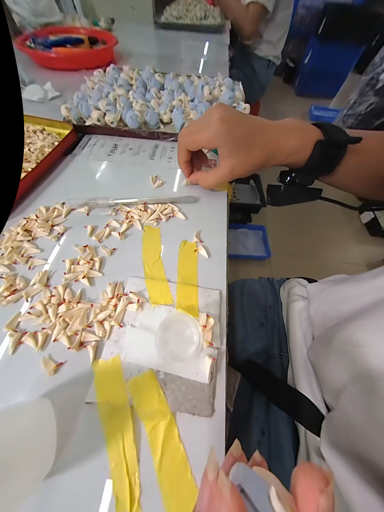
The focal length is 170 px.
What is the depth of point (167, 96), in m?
0.286
